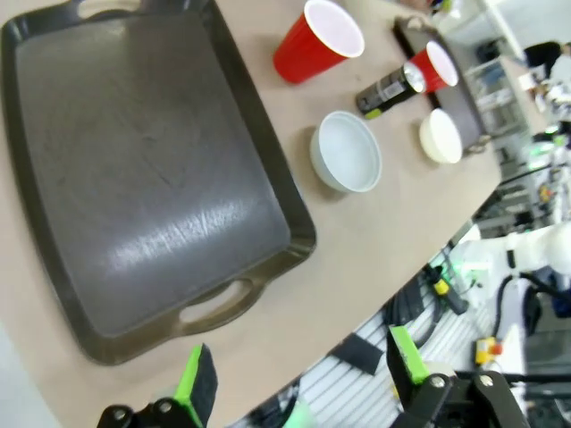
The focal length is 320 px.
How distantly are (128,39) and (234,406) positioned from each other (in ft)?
1.482

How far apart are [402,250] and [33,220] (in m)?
0.535

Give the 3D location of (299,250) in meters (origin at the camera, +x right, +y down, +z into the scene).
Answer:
(0.017, 0.044, 0.384)

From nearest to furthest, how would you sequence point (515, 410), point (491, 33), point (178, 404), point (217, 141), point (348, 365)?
point (515, 410), point (178, 404), point (217, 141), point (348, 365), point (491, 33)

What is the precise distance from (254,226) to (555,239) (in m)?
0.795

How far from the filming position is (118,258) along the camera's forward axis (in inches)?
11.17

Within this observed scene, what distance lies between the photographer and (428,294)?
815 millimetres

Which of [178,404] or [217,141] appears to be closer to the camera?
[178,404]

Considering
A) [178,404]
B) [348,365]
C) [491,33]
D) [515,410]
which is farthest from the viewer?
[491,33]

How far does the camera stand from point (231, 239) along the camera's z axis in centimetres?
35.7

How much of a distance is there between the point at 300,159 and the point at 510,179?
2.916 m

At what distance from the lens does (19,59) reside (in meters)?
0.235

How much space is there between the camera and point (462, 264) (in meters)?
0.916

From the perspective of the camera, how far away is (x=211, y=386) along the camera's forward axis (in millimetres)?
118

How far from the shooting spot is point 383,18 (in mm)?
700

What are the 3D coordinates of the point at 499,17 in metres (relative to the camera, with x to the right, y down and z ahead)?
(3.227, -2.962, 3.447)

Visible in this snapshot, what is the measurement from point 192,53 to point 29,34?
21.1cm

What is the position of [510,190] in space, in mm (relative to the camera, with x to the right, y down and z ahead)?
(2105, -227, 2522)

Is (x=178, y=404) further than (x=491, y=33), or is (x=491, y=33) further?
(x=491, y=33)

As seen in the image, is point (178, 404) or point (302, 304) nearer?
point (178, 404)

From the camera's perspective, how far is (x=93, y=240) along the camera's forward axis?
0.272 meters

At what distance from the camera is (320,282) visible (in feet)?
1.428

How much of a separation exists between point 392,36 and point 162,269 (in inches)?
29.23
